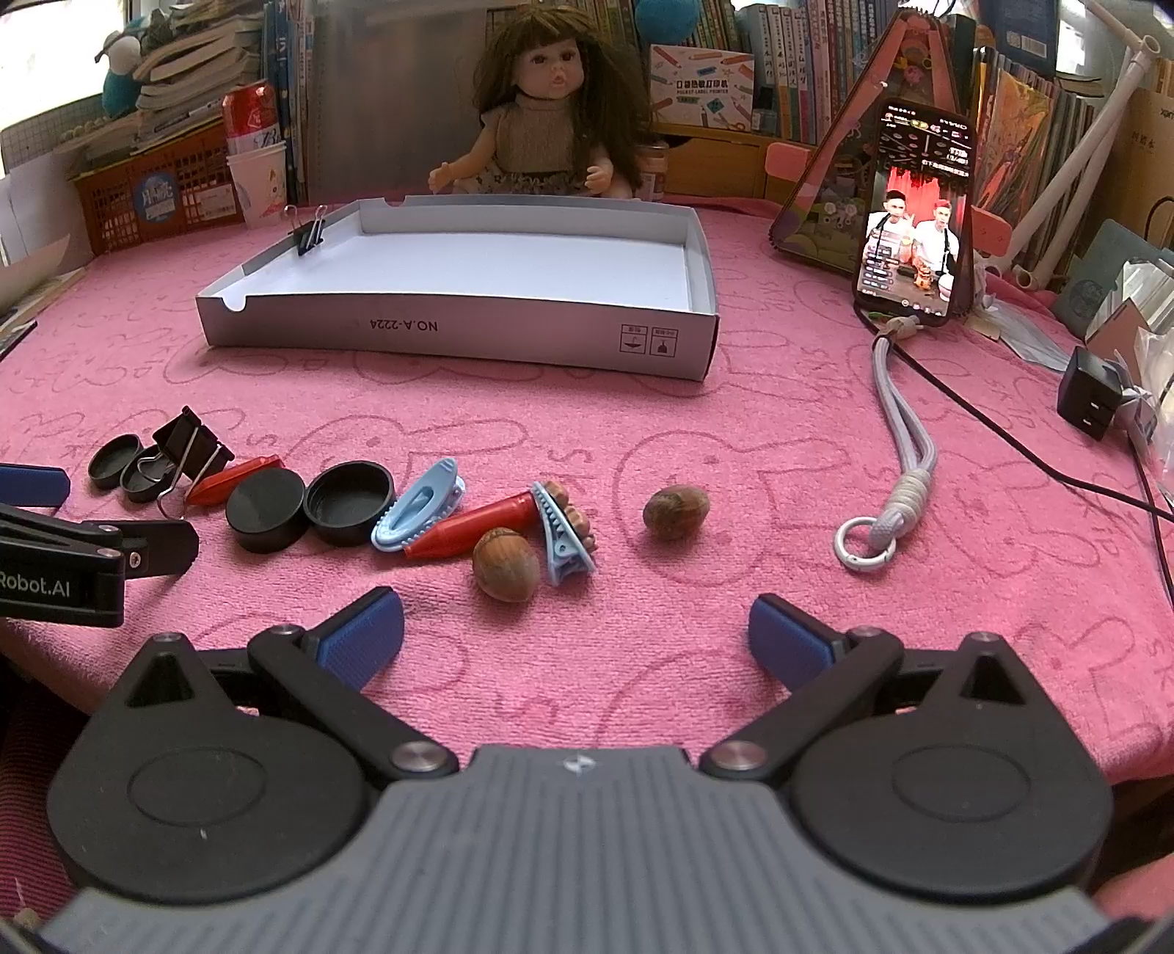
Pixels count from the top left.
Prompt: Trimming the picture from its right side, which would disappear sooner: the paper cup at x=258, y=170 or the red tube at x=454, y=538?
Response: the red tube

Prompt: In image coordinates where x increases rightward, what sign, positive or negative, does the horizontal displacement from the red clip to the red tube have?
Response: positive

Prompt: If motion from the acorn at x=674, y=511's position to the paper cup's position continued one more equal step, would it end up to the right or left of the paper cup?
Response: left

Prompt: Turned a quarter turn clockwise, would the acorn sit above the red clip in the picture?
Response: no

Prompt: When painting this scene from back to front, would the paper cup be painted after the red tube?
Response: no

